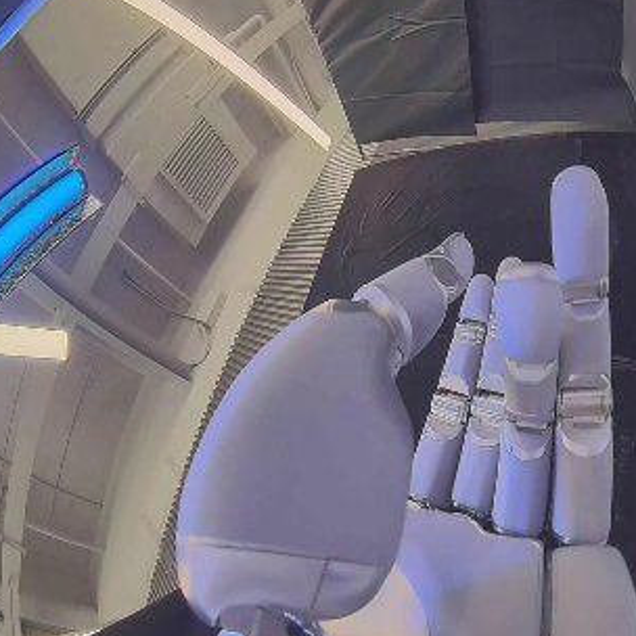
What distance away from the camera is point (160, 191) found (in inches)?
57.83

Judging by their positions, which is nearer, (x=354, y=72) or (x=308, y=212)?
(x=354, y=72)

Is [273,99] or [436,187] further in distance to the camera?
[273,99]

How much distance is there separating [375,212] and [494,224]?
0.480m

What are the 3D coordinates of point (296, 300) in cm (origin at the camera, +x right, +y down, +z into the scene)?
(-8.7, -5.7, 113.4)

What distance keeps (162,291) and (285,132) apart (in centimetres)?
124.2

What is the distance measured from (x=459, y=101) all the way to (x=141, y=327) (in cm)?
183.9

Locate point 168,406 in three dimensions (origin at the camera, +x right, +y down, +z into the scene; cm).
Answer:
(-75.6, 33.0, 131.9)

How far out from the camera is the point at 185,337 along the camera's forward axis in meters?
1.524

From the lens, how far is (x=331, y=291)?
3.428ft

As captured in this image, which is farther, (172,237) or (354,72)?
(172,237)

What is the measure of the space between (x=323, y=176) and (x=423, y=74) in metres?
0.701

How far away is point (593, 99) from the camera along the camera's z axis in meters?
0.579

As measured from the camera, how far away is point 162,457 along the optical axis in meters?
1.196

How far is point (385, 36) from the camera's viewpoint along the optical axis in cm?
88.1

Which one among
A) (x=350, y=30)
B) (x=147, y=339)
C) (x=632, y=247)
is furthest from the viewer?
(x=147, y=339)

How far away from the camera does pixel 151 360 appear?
1.324 meters

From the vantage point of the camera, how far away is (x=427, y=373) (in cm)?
70.2

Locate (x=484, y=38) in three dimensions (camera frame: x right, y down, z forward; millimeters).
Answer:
(520, -819, 710)

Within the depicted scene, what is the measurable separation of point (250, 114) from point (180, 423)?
163.0 centimetres

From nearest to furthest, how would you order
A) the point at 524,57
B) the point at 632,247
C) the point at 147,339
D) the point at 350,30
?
the point at 632,247 → the point at 524,57 → the point at 350,30 → the point at 147,339

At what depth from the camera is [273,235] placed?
4.934ft

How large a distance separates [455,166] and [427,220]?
0.257m
